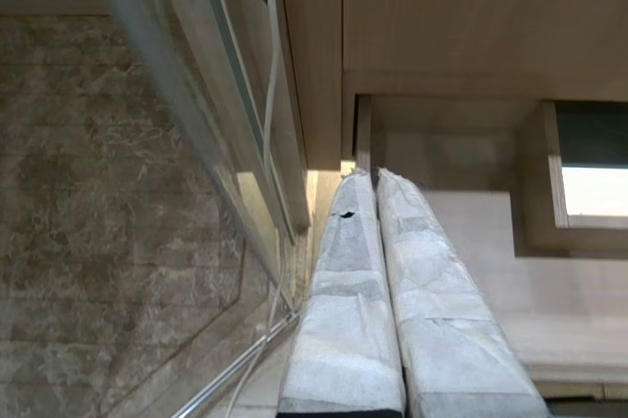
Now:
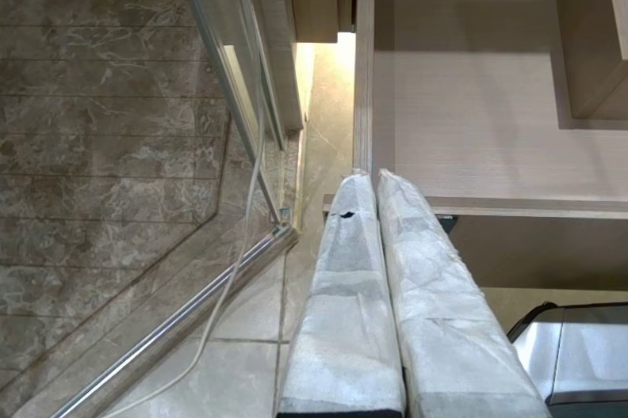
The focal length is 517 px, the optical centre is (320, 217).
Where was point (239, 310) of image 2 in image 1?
[259, 381]
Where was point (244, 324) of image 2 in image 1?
[263, 393]
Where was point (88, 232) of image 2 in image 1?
[132, 313]
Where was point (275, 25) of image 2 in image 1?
[294, 174]
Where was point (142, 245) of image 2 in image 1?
[177, 325]
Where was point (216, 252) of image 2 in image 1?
[240, 333]
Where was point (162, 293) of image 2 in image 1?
[197, 369]
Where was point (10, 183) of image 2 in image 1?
[65, 269]
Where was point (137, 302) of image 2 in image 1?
[175, 374]
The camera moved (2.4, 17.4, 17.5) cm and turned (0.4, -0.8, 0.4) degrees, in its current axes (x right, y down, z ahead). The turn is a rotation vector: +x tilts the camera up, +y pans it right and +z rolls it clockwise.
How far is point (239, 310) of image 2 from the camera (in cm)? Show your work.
Same point in image 1: (259, 381)
Lens distortion: small
Without the rotation = (259, 381) rotated by (-0.4, 0.8, -0.4) degrees = (267, 385)
Disparity in y = 385 - 310 = 75 px
Pixels from centre = 385 - 217 = 168 px
Depth = (focal length × move down - pixels from centre × move ahead) / disparity = (517 × 17.4 - 168 × 17.5) / 75 = (8995.8 - 2940) / 75 = 6055.8 / 75 = 80.7 cm
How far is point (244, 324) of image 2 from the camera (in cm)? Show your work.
Same point in image 1: (263, 393)
Lens distortion: small
Without the rotation = (263, 393) rotated by (-0.4, 0.8, -0.4) degrees = (271, 397)
Disparity in y = 397 - 324 = 73 px
Pixels from centre = 397 - 217 = 180 px
Depth = (focal length × move down - pixels from centre × move ahead) / disparity = (517 × 17.4 - 180 × 17.5) / 73 = (8995.8 - 3150) / 73 = 5845.8 / 73 = 80.1 cm
